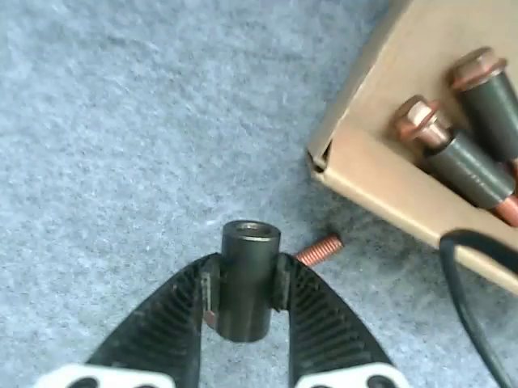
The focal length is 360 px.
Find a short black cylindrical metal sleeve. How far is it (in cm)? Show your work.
Location: (251, 242)
Opposite edges: (243, 341), (252, 221)
Size in pixels = √((252 − 243)² + (341 − 221)²) = 120 px
True size ≈ 3.8 cm
Depth = focal length × true size / size in pixels = 360 × 3.8 / 120 = 11.4 cm
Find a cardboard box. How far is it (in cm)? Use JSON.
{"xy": [358, 158], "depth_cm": 13.0}
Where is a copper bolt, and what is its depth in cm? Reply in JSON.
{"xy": [481, 64], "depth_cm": 13.5}
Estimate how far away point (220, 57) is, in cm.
15.7
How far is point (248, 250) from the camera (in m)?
0.11
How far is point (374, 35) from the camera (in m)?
0.14
